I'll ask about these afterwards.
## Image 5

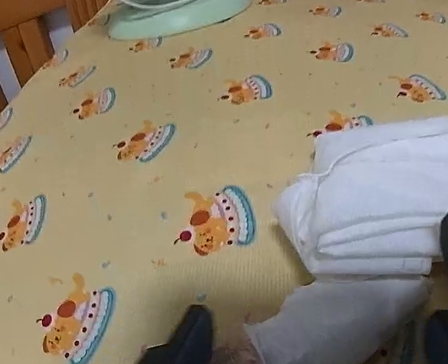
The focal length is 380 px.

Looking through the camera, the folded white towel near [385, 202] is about 4.1 inches away.
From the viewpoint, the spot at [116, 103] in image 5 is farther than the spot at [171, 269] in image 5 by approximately 4.6 inches.
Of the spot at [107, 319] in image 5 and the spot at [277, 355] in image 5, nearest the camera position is the spot at [277, 355] in image 5.
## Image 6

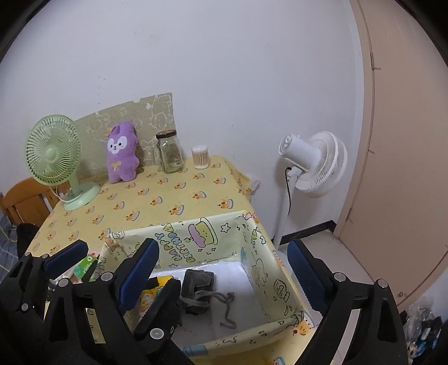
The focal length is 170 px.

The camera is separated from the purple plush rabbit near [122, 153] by 20.5 inches.
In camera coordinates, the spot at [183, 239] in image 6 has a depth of 8.5 inches.
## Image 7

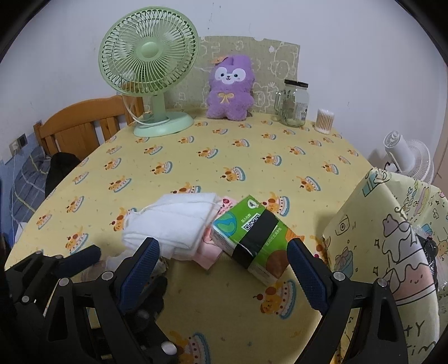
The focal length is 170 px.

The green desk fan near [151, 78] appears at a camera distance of 10.8 inches.
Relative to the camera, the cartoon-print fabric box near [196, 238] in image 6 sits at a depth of 8.6 inches.
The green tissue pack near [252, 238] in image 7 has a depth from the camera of 5.4 inches.
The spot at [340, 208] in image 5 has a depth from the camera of 4.2 inches.
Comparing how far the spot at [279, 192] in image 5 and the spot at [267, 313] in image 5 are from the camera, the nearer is the spot at [267, 313] in image 5.
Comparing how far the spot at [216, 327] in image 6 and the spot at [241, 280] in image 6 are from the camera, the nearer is the spot at [216, 327] in image 6.
